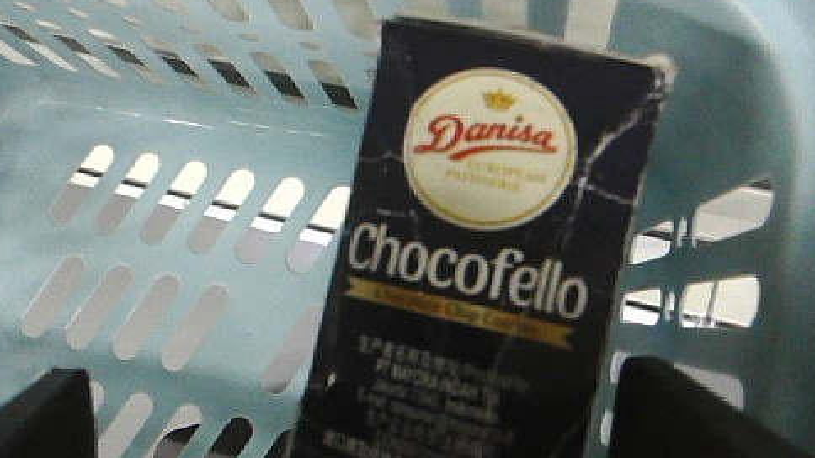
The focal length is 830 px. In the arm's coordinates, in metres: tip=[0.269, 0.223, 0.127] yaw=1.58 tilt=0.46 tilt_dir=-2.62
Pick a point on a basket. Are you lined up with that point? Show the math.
Basket: at (93, 58)
Spot straight below the gripper: (452, 324)
Gap right in the picture ≈ -0.111 m
Gap up in the picture ≈ 0.084 m
Picture right, in the arm's axes = (cos(yaw), sin(yaw)) = (cos(1.58), sin(1.58)) = (-0.009, 1.000)
Picture up, in the arm's axes = (-sin(yaw), cos(yaw)) = (-1.000, -0.009)
Move = gap right × picture right + gap up × picture up = -0.111 × (-0.009, 1.000) + 0.084 × (-1.000, -0.009) = (-0.083, -0.112) m
New position = tip + move = (0.269, 0.223) + (-0.083, -0.112) = (0.186, 0.111) m
Length of the move = √((-0.083)² + (-0.112)²) = 0.139 m
Lined up (within 0.02 m)? 0.139 ≥ 0.02, so no
